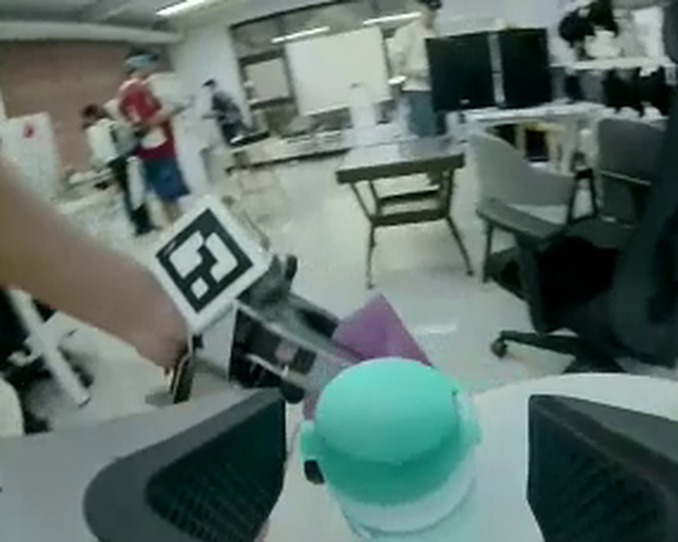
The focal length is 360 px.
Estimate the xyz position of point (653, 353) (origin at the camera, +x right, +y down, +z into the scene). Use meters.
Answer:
(0.665, 0.204, 0.603)

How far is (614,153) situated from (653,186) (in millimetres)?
665

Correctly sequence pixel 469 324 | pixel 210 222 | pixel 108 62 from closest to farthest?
1. pixel 210 222
2. pixel 469 324
3. pixel 108 62

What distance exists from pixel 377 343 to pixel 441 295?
4.869ft

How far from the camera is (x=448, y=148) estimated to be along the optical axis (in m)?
1.620

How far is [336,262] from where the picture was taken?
229.4 centimetres

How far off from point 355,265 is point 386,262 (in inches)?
7.67

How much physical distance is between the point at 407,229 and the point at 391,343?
2286mm

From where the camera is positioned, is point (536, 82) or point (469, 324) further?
point (536, 82)

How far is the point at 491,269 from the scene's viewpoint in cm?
97.5

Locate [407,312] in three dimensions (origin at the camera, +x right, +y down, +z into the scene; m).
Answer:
(0.315, 0.197, 1.653)

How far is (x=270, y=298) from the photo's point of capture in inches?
10.34

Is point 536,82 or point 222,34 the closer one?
point 536,82

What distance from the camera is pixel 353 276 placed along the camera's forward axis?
2089 millimetres

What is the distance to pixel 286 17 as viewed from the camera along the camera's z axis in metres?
4.975

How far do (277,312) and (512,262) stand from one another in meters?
0.851

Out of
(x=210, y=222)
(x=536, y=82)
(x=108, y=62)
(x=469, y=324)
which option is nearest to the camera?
(x=210, y=222)

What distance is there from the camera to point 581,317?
72.0 cm

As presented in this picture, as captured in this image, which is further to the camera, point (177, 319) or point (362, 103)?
point (362, 103)

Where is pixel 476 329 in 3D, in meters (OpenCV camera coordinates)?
(0.559, 0.251, 1.413)

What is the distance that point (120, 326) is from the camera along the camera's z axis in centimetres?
25.9

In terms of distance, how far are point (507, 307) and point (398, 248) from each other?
92.9 cm

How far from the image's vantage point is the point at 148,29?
16.277 ft
